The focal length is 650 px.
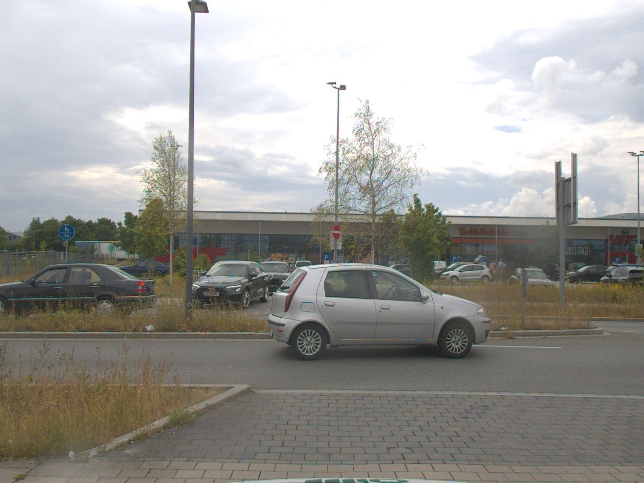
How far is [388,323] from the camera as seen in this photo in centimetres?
1043

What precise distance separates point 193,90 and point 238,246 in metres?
58.8

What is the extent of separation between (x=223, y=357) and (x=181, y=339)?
2.22m

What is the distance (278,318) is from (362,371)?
162cm

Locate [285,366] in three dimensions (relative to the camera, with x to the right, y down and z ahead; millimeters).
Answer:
(-558, 1802, 9866)

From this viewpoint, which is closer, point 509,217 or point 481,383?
point 481,383

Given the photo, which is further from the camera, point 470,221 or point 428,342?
point 470,221

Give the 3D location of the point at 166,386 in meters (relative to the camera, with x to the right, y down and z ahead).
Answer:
(-1.73, 1.53, 7.22)

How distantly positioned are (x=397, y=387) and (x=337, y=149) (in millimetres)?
26311

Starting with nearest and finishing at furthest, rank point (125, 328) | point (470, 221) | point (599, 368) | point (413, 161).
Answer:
point (599, 368), point (125, 328), point (413, 161), point (470, 221)

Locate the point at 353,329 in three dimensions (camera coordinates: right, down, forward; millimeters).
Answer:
(496, 1341, 10352)

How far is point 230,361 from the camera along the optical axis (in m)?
10.1

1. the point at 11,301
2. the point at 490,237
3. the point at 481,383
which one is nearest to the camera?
the point at 481,383

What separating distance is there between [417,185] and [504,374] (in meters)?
19.6

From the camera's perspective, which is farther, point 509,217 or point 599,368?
point 509,217

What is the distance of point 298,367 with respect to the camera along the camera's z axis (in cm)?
965

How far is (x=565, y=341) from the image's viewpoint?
505 inches

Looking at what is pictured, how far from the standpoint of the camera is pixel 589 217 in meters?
71.0

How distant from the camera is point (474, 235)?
245 ft

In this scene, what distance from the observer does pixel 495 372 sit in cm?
945

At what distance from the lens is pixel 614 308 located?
66.2 feet

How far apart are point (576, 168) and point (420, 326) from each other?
38.5 ft

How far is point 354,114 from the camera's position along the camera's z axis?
28025 millimetres
